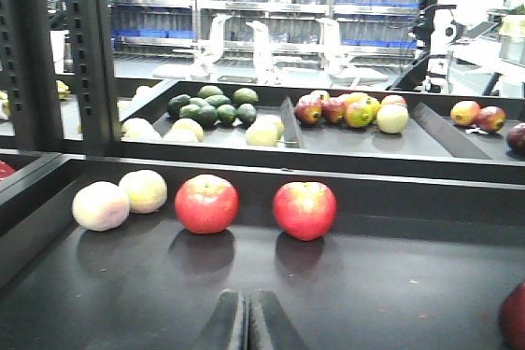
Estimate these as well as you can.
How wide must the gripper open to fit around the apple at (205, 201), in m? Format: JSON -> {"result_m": 0.099}
